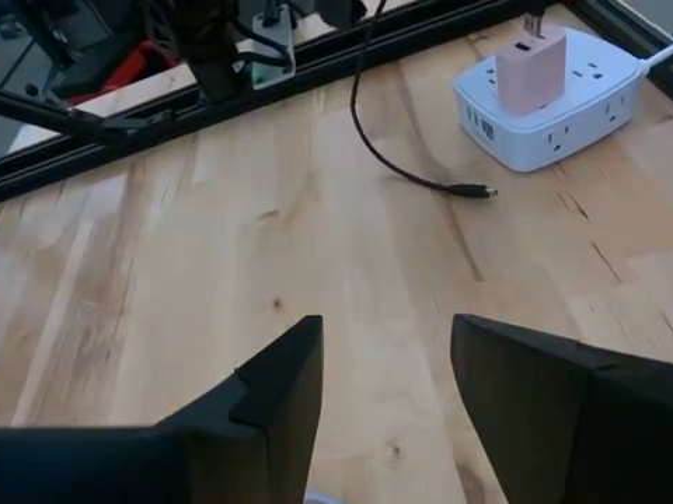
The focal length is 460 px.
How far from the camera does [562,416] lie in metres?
0.062

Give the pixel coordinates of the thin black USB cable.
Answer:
(470, 189)

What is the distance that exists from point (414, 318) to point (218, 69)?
1.131 feet

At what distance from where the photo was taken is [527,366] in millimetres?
74

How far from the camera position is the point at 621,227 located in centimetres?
28.4

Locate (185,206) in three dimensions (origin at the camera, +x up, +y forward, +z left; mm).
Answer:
(44, 438, 145)

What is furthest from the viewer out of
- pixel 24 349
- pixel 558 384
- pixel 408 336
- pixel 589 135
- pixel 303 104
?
pixel 303 104

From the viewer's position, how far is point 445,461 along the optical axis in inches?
9.20

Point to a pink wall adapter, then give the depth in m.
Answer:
(530, 70), 0.292 m

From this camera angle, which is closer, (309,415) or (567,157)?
(309,415)

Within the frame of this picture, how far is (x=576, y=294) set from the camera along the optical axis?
26.7 centimetres

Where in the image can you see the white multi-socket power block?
(551, 109)

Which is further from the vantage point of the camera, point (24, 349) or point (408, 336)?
point (24, 349)

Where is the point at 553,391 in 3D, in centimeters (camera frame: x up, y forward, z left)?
(-2.1, 6.6, -3.2)

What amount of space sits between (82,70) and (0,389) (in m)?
2.072

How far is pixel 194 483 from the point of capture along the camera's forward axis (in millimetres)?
36

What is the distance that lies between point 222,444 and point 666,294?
0.287 meters

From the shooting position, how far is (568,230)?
295mm

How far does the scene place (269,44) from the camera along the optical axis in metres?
0.517
